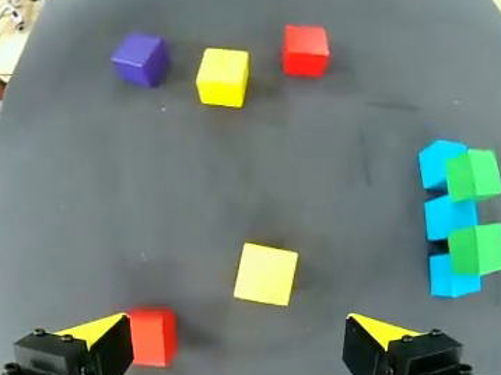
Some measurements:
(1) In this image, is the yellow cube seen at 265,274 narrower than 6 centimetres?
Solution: Yes.
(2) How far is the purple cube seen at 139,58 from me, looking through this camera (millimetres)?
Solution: 180 millimetres, roughly.
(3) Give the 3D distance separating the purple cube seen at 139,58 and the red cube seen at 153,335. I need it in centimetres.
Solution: About 18.4 centimetres, straight-line.
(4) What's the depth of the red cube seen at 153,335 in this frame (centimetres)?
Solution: The depth is 15.0 centimetres.
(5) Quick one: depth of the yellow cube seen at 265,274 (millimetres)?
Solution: 157 millimetres from the camera.
